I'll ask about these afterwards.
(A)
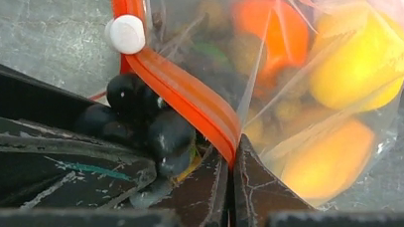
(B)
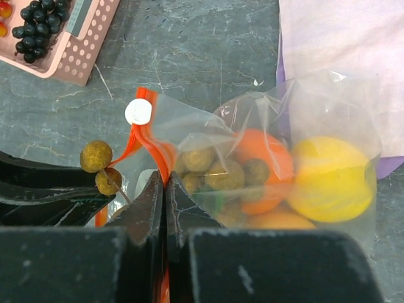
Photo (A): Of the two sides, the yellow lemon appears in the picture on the right.
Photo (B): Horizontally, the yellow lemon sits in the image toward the right.
